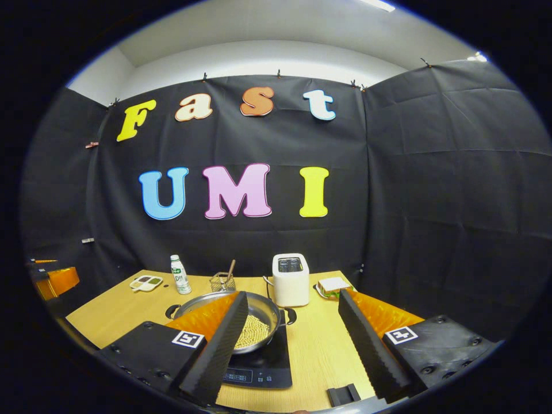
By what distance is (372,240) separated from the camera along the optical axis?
0.992 metres

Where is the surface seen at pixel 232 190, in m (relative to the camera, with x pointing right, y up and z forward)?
(-0.235, 0.103, 0.962)

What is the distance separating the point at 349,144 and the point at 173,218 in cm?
114.1

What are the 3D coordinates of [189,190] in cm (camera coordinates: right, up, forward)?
(-48.5, 10.5, 94.8)

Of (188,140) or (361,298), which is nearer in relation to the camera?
(361,298)

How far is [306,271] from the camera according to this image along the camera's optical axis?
574 millimetres

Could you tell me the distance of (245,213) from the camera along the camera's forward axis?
0.977 meters

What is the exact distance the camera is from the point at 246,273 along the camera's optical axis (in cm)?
100.9

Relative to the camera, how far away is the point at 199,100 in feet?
2.937

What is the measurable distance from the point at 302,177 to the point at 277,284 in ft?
2.112

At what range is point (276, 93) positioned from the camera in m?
0.921

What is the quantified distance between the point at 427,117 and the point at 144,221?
1666 mm

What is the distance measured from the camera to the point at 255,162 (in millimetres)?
955

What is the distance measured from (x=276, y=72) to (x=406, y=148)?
97.1cm

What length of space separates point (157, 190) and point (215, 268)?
62.3 centimetres

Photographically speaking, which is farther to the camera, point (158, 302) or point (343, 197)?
point (343, 197)

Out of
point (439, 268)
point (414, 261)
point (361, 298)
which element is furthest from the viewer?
point (414, 261)

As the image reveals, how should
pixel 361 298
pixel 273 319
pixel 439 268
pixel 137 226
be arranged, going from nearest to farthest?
1. pixel 361 298
2. pixel 273 319
3. pixel 439 268
4. pixel 137 226

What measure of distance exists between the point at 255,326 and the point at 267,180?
0.774 m

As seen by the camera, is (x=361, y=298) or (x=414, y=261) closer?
(x=361, y=298)

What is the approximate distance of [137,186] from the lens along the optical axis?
0.868 m

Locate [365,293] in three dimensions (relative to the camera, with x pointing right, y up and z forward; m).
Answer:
(0.585, -0.650, 0.987)

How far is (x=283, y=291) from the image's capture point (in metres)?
0.563
